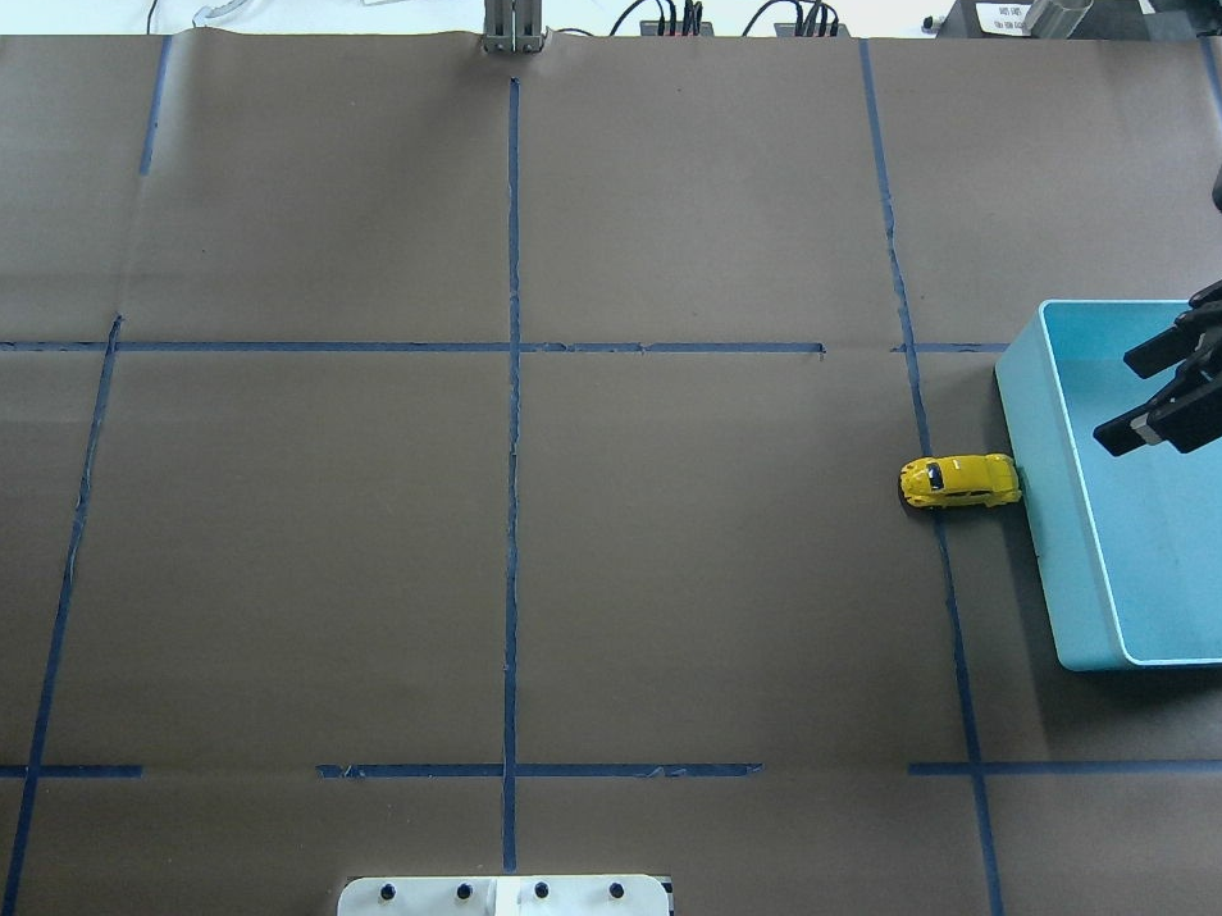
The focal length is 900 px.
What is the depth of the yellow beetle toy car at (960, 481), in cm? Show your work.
Actual size: about 10.5 cm
Edges: (901, 481), (1018, 481)
Apparent size = 1018 - 901 = 117 px
Depth = focal length * actual size / apparent size = 900 * 10.5 / 117 = 80.8 cm
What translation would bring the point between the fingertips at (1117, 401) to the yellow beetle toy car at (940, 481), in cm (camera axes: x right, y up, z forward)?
-1.8, -5.9, 21.8
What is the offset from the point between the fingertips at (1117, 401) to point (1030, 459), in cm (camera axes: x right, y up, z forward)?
6.7, -3.9, 22.6
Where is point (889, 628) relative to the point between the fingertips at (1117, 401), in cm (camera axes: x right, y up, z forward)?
-7.0, -19.0, 20.4
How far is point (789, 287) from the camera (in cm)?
92.8
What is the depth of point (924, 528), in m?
0.834
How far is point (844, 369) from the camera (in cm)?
89.4
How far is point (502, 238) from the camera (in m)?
0.944
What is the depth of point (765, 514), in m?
0.835
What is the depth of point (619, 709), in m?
0.775
